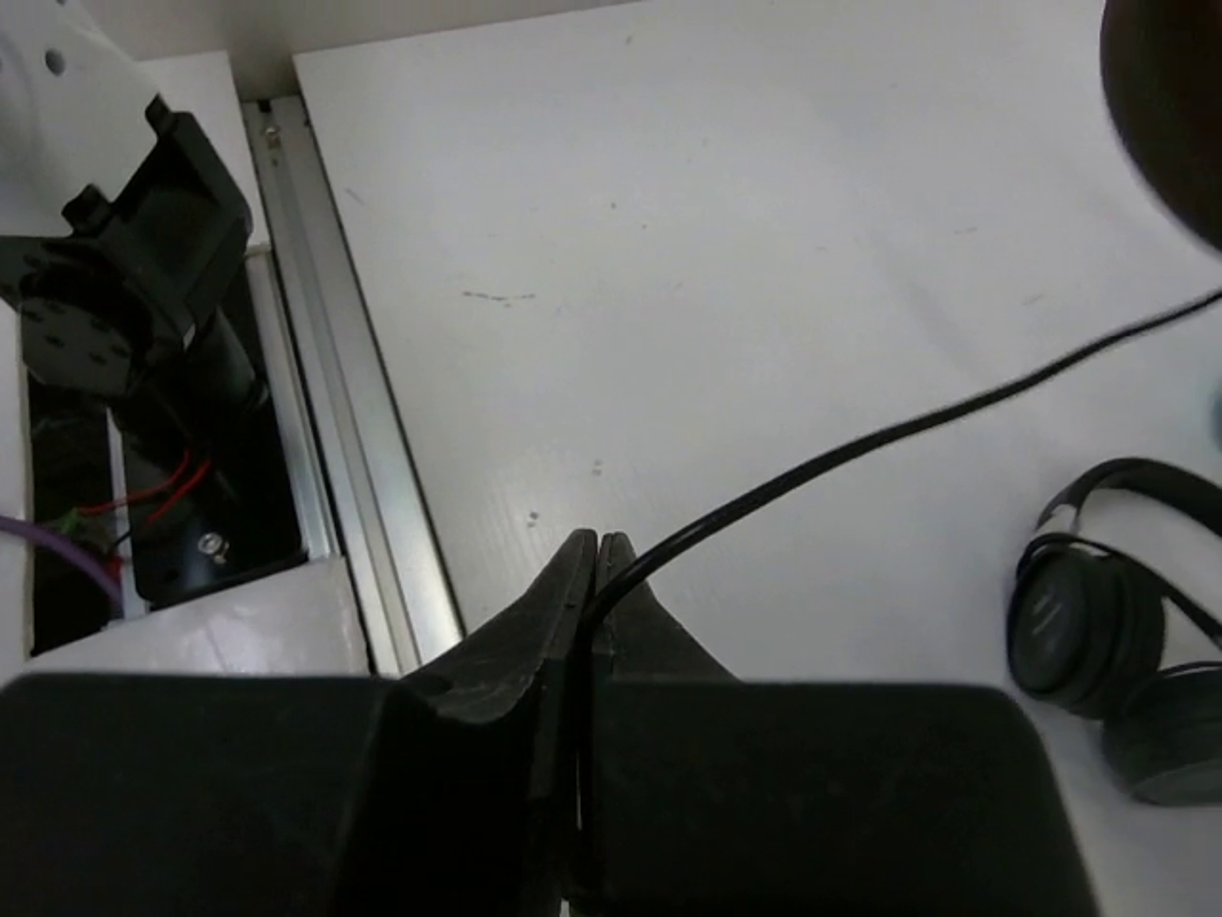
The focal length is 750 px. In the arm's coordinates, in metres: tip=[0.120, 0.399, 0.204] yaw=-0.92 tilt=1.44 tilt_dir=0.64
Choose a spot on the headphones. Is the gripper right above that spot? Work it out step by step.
Headphones: at (1083, 621)
Spot straight below the gripper: (584, 743)
Error right in the image ≈ 0.191 m
Error up in the image ≈ 0.036 m
Image right, in the arm's axes = (cos(yaw), sin(yaw)) = (cos(-0.92), sin(-0.92)) = (0.606, -0.796)
Image up, in the arm's axes = (-sin(yaw), cos(yaw)) = (0.796, 0.606)
Move = error right × image right + error up × image up = 0.191 × (0.606, -0.796) + 0.036 × (0.796, 0.606) = (0.144, -0.130) m
Target = tip + move = (0.120, 0.399) + (0.144, -0.130) = (0.264, 0.269) m
Length of the move = √(0.144² + (-0.130)²) = 0.194 m
Lined up (within 0.02 m)? 0.194 ≥ 0.02, so no
